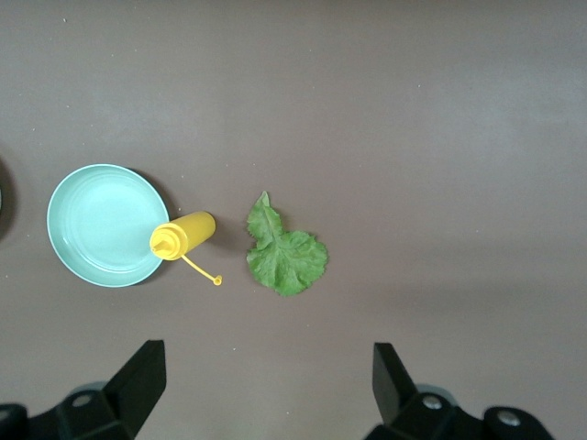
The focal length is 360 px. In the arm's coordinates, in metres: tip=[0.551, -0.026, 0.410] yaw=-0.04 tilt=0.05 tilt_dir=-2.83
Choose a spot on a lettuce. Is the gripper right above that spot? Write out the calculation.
Lettuce: at (286, 255)
Spot straight below the gripper: (297, 225)
Error right in the image ≈ -0.017 m
Error up in the image ≈ -0.048 m
Image right, in the arm's axes = (cos(yaw), sin(yaw)) = (cos(-0.04), sin(-0.04)) = (0.999, -0.040)
Image up, in the arm's axes = (-sin(yaw), cos(yaw)) = (0.040, 0.999)
Move = error right × image right + error up × image up = -0.017 × (0.999, -0.040) + (-0.048) × (0.040, 0.999) = (-0.019, -0.047) m
New position = tip + move = (0.551, -0.026) + (-0.019, -0.047) = (0.532, -0.073) m
Length of the move = √((-0.019)² + (-0.047)²) = 0.051 m
Lined up (within 0.02 m)? 0.051 ≥ 0.02, so no
